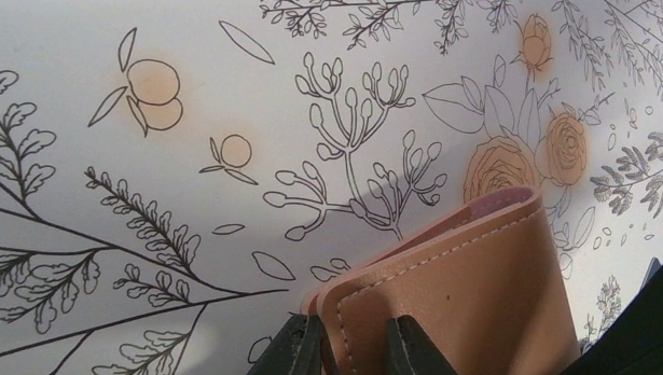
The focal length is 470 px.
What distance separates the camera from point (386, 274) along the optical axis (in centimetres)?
9.7

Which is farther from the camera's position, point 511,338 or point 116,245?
point 511,338

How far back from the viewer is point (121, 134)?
85 millimetres

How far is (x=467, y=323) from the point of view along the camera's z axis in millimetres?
106

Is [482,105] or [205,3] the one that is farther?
[482,105]

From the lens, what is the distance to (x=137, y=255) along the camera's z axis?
0.282 ft

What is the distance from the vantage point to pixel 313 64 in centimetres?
10.7

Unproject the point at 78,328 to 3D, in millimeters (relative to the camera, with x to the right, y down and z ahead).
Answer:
(-43, 24, 81)

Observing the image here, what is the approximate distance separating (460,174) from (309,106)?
0.053 meters

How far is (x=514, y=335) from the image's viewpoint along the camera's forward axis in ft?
0.369

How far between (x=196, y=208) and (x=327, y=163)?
0.032 meters

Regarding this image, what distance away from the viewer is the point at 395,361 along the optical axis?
78 millimetres

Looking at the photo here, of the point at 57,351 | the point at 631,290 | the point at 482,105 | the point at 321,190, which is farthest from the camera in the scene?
the point at 631,290

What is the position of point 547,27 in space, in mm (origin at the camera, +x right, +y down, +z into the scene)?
(76, -57, 161)

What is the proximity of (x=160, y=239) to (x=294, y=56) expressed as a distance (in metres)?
0.049

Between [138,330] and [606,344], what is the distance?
0.093 m

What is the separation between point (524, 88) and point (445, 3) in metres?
0.042

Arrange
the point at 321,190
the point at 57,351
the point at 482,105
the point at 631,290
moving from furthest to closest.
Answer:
the point at 631,290 > the point at 482,105 > the point at 321,190 > the point at 57,351

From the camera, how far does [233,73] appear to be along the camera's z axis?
96mm

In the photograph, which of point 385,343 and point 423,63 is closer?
point 385,343

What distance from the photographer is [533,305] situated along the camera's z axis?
0.116 meters

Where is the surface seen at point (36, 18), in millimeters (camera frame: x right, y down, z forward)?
(-49, -28, 78)

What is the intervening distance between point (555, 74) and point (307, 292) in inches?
4.77
